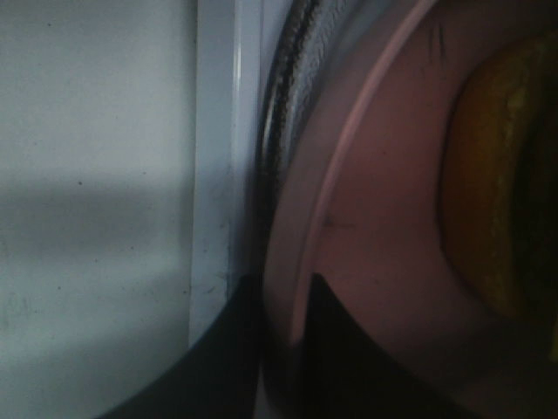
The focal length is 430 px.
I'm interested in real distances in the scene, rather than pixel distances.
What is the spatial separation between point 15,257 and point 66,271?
1.7 cm

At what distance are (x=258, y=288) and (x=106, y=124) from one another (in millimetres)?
90

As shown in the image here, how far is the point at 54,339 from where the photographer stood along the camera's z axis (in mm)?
155

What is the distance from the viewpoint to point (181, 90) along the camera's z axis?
0.17 metres

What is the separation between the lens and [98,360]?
16.4cm

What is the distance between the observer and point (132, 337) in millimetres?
170

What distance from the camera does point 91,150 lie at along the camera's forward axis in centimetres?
15.4

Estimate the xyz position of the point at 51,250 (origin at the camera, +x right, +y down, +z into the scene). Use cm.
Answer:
(-7.8, 2.0, 15.1)

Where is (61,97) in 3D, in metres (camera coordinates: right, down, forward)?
(-0.073, -0.032, 0.148)

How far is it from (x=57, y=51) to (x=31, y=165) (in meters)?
0.04

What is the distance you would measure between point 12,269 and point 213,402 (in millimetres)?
114

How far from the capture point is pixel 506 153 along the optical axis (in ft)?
0.40

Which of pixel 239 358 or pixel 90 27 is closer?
pixel 239 358

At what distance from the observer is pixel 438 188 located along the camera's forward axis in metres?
0.14

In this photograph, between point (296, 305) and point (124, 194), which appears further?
point (124, 194)

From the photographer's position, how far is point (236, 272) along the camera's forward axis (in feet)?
0.39
